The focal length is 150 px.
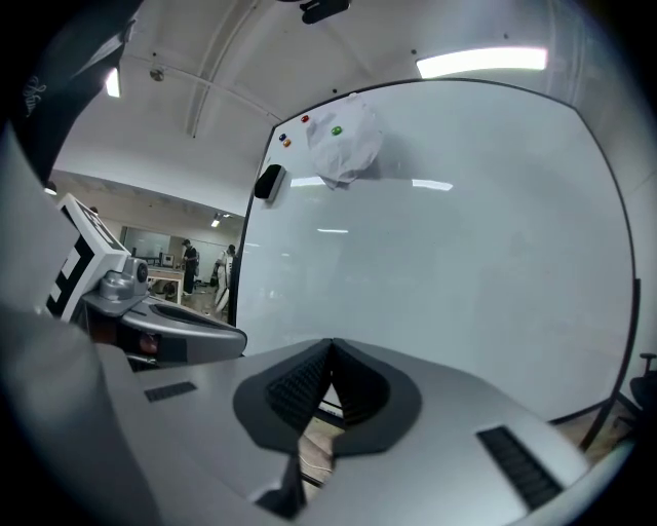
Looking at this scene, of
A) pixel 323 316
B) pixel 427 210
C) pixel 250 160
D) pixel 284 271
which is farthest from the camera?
pixel 250 160

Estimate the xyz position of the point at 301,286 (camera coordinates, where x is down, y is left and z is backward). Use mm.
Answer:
(59, 70, -354)

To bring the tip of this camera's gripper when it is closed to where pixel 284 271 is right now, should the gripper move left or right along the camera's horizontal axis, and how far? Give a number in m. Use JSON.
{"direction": "left", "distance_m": 0.111}

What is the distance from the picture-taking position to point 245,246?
1.559 ft

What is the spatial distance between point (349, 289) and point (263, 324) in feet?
0.908

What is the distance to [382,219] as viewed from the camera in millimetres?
288

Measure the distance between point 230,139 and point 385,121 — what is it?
117.82 inches

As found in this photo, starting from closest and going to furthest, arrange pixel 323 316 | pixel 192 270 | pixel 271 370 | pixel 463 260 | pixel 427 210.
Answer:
pixel 271 370
pixel 463 260
pixel 427 210
pixel 323 316
pixel 192 270

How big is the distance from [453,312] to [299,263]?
32.9cm

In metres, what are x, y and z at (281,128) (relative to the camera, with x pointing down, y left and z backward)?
(-0.538, 0.201, -0.500)

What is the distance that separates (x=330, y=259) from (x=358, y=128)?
331mm

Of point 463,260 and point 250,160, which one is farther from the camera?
point 250,160

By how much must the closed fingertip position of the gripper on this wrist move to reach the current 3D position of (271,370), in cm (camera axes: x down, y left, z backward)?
(0.0, 2.2, 4.3)

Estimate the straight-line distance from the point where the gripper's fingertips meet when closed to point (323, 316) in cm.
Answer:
22.2

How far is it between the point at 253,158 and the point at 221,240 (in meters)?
2.186

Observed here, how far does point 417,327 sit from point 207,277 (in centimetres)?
446.9

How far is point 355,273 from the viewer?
0.299 meters

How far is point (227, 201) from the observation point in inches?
93.75

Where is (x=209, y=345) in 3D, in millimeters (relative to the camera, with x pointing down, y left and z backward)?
(64, 92, -90)

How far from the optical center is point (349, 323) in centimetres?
29.1

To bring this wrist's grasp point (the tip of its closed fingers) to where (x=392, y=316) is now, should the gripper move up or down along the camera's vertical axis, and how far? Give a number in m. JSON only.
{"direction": "down", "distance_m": 0.047}

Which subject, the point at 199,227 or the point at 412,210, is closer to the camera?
the point at 412,210

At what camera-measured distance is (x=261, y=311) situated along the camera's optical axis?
0.407 meters

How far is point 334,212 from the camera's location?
1.111ft

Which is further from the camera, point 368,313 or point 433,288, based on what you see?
point 368,313

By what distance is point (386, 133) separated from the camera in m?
0.301

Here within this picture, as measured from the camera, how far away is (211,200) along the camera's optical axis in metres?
2.155
